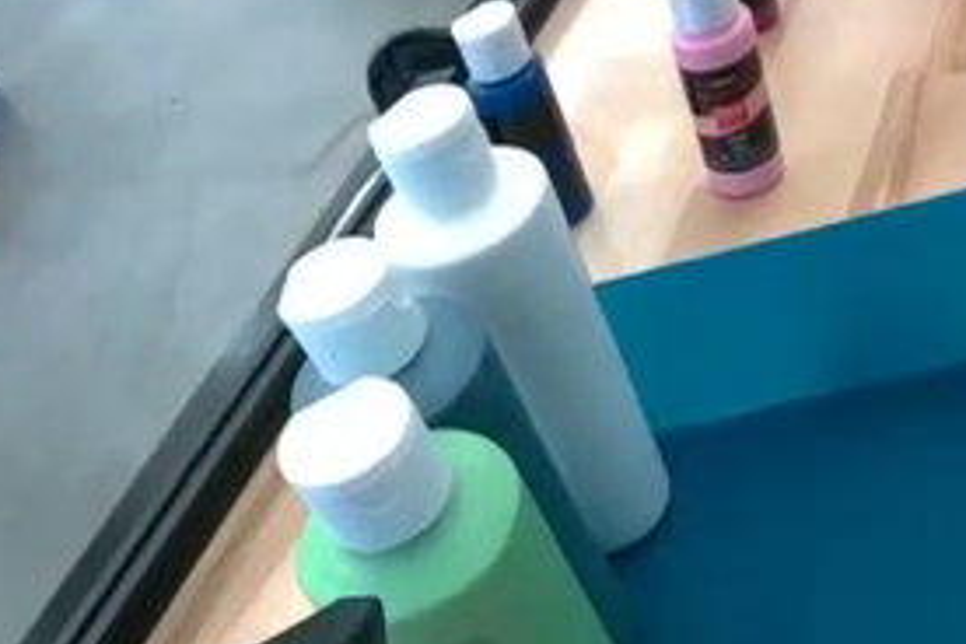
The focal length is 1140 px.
Making a two-panel strip of the magenta bottle seen at (x=712, y=26) and the white cap seen at (x=362, y=463) arranged as they are in the photo, which panel goes on the right, the white cap seen at (x=362, y=463) or the magenta bottle seen at (x=712, y=26)?
The magenta bottle
Reading across the image the way English is read, which one comes later, the green bottle seen at (x=425, y=533) or the magenta bottle seen at (x=712, y=26)?
The magenta bottle
Cutting away the image from the top down, is the green bottle seen at (x=425, y=533) gone before the small blue bottle seen at (x=509, y=89)?
No
